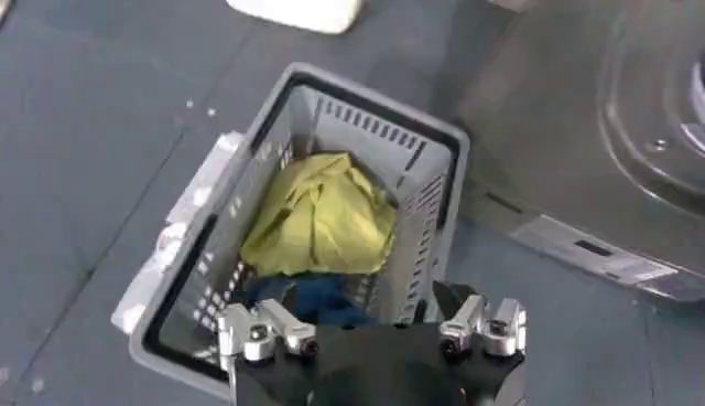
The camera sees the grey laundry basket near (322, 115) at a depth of 62.9 cm.
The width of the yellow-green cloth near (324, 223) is 23.8 cm.
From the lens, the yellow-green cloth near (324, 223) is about 56.1 cm away.
